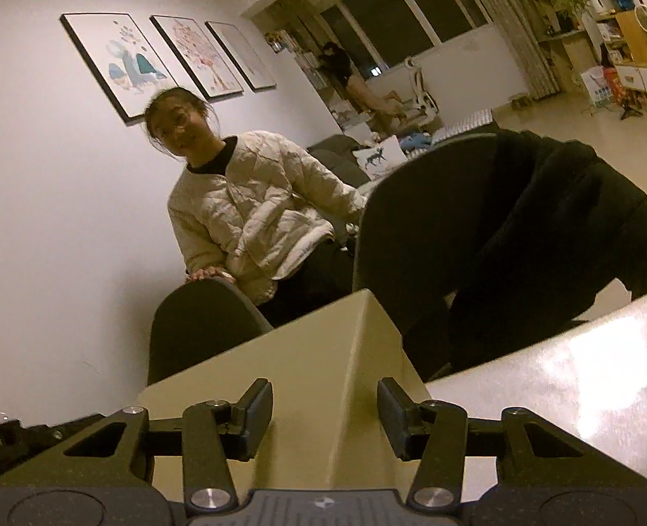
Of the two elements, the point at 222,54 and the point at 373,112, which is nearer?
the point at 222,54

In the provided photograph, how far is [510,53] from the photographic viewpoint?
3.458m

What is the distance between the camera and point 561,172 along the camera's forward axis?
1.481 feet

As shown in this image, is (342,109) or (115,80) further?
(342,109)

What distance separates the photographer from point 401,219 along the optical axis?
64.4cm

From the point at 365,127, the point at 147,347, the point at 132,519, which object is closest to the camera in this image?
the point at 132,519

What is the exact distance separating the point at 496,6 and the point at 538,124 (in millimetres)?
1579

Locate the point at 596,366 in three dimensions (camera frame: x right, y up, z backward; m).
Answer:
(0.180, -0.064, -0.197)

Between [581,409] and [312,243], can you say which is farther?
[312,243]

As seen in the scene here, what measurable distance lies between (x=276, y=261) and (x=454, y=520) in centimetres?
104.9

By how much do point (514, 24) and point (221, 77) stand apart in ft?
10.874

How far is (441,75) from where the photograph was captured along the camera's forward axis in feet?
12.518

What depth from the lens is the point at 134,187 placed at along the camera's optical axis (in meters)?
1.310

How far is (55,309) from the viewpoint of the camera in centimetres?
86.8

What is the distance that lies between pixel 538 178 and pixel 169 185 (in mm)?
1391

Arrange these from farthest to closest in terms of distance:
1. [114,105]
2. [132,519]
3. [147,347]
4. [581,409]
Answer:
[114,105] → [147,347] → [581,409] → [132,519]

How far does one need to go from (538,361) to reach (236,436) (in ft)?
0.756

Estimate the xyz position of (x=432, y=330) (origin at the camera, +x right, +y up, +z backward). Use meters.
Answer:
(0.205, -0.125, -0.690)

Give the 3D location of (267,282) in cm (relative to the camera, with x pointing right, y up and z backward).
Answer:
(-15.9, -5.4, -107.8)

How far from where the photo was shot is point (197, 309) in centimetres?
82.1

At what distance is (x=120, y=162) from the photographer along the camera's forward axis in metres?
1.281

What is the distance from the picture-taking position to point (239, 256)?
1.080 m

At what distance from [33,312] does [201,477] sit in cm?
106.4
